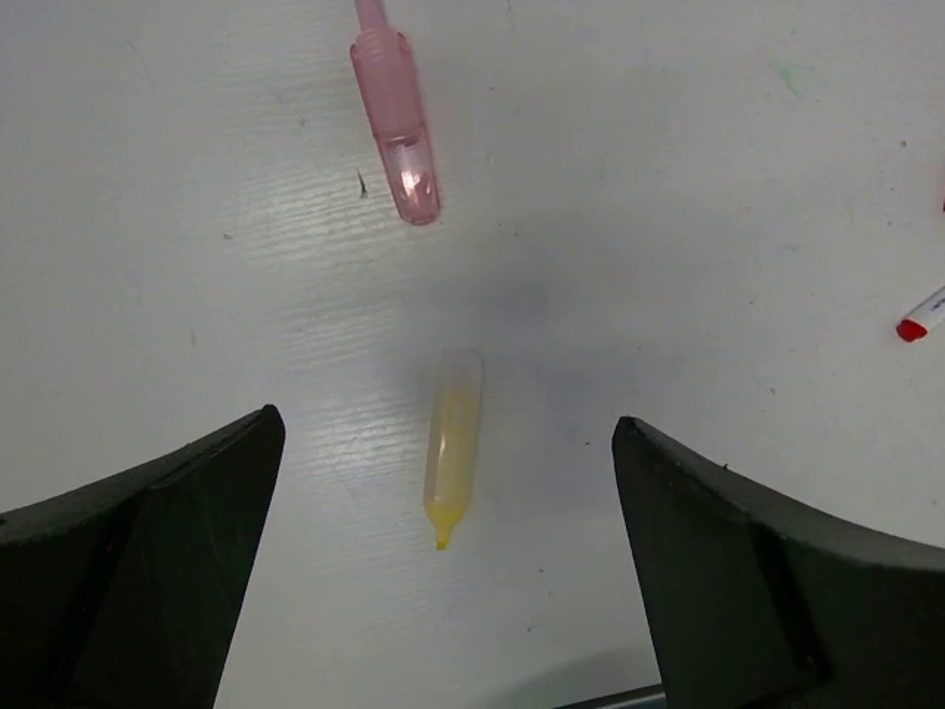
Question: how much distance between gripper fingers and the short red cap
Answer: ~0.292 meters

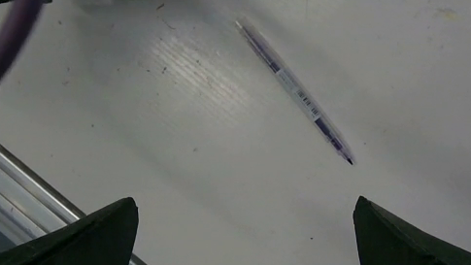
Question: how much distance between gripper fingers and the blue pen
Answer: ~0.176 meters

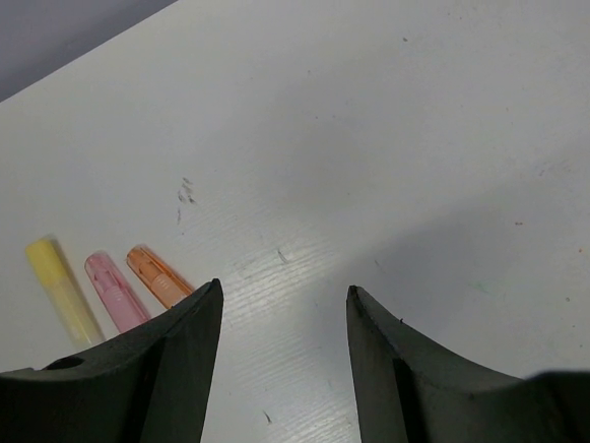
Question: how much distance between gripper fingers and the pink pen near (124, 307)
Answer: ~0.267 meters

